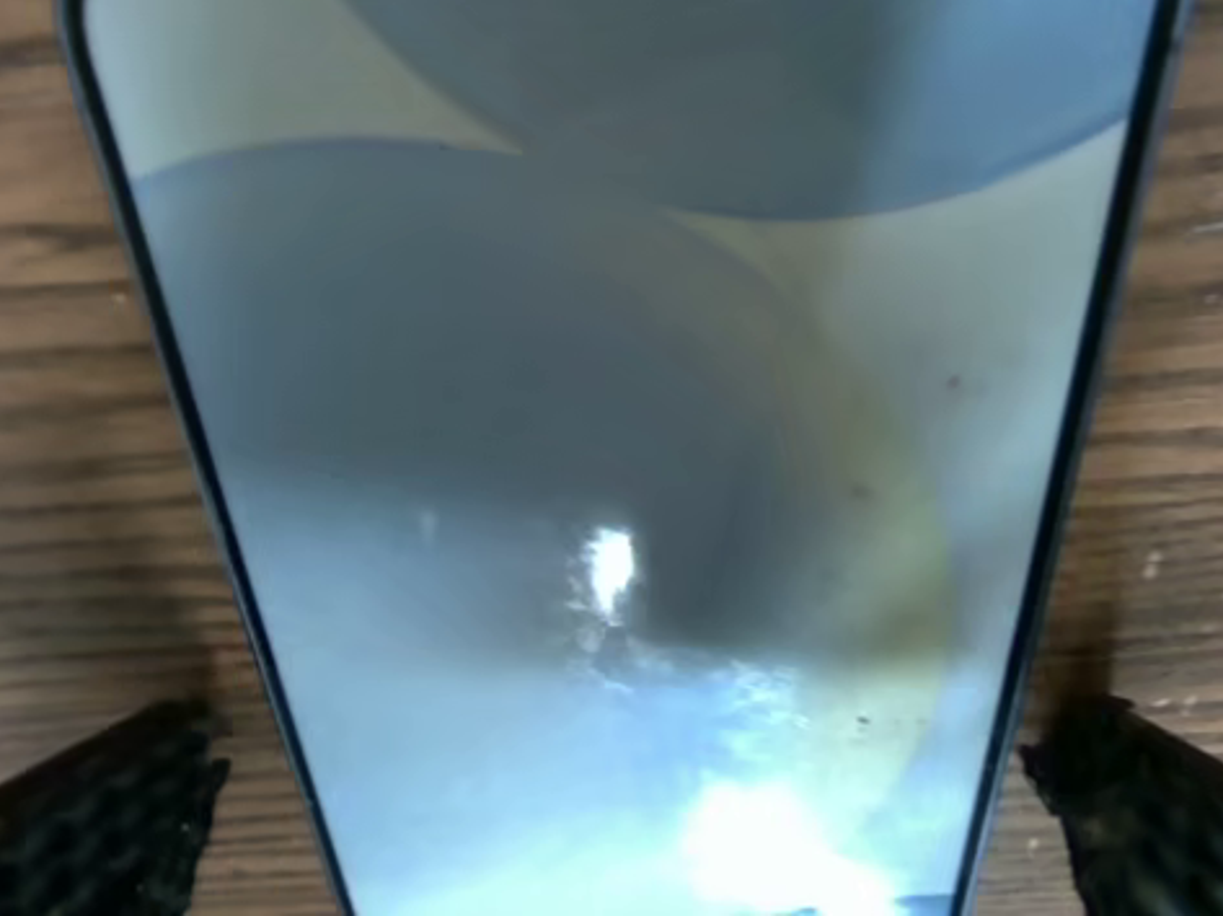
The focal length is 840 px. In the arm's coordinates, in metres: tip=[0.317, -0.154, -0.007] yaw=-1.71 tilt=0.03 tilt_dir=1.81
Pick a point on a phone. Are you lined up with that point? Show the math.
Phone: at (632, 260)
Going straight down, the gripper lands at: (598, 749)
Offset right in the picture ≈ 0.002 m
Offset up in the picture ≈ 0.056 m
Picture right, in the arm's axes = (cos(yaw), sin(yaw)) = (cos(-1.71), sin(-1.71)) = (-0.139, -0.990)
Picture up, in the arm's axes = (-sin(yaw), cos(yaw)) = (0.990, -0.139)
Move = offset right × picture right + offset up × picture up = 0.002 × (-0.139, -0.990) + 0.056 × (0.990, -0.139) = (0.055, -0.010) m
Goal = tip + move = (0.317, -0.154) + (0.055, -0.010) = (0.372, -0.164) m
Distance to move = √(0.055² + (-0.010)²) = 0.056 m
Lined up (within 0.02 m)? 0.056 ≥ 0.02, so no
